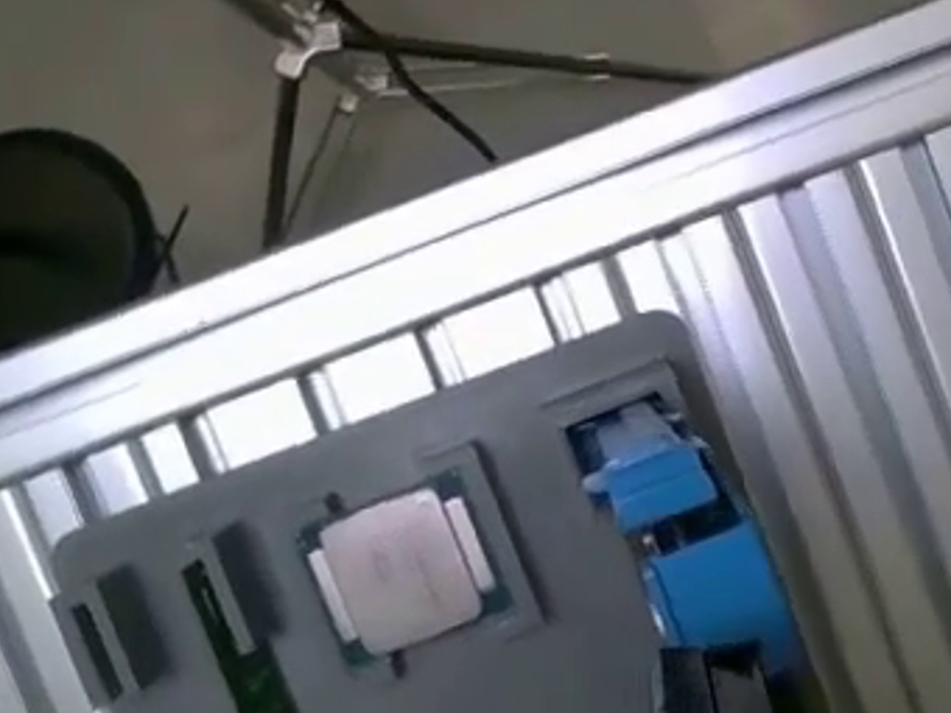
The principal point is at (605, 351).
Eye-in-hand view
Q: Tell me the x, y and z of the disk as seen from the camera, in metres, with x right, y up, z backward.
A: (0.014, -0.035, -0.186)
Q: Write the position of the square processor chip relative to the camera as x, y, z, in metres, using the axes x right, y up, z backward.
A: (-0.063, -0.063, -0.322)
